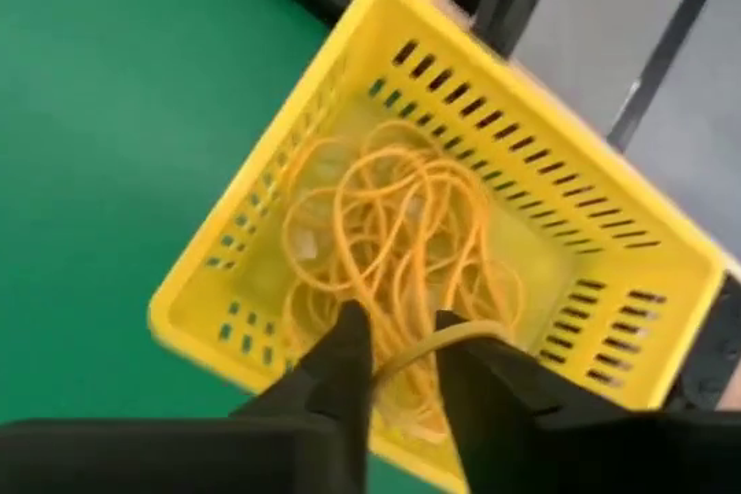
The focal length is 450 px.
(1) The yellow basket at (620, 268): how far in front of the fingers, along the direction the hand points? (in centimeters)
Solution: 6.7
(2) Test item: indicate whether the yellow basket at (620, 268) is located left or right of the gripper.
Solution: right
